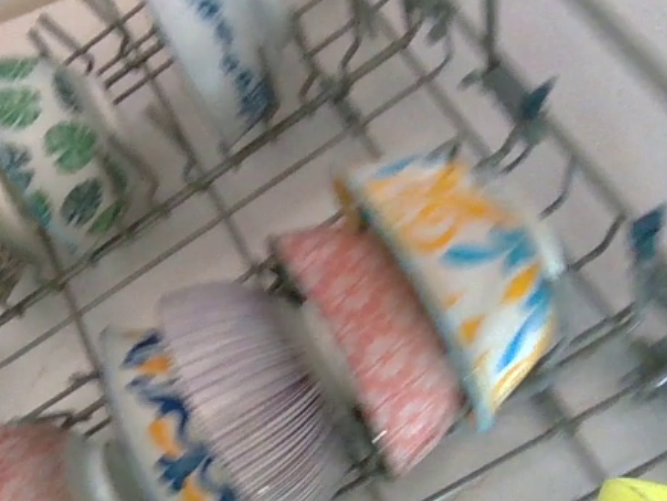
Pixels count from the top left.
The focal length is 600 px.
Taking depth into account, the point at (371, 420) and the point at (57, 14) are 43.8 cm apart.
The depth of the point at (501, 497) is 28.6 cm.
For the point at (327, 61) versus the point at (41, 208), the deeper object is the point at (327, 61).
